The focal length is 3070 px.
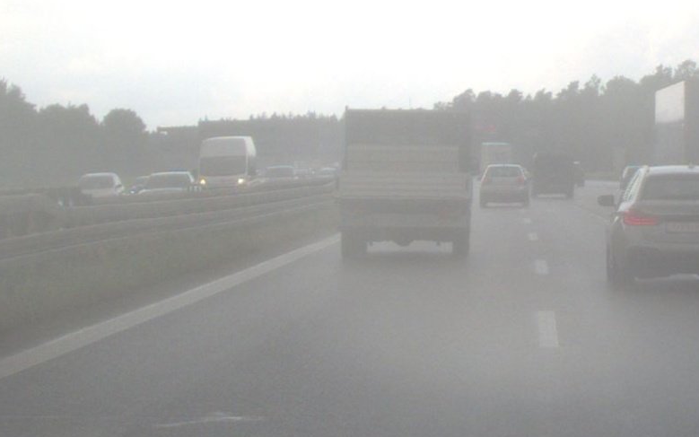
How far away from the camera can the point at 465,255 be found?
149 ft

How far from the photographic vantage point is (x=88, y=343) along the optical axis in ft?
84.4

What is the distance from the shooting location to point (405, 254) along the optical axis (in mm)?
45503

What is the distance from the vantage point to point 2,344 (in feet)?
84.3

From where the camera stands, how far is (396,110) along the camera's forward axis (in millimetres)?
48028

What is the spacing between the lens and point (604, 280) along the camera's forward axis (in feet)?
111

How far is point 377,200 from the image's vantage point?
45.3 metres

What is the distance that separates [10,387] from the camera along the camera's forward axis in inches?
830
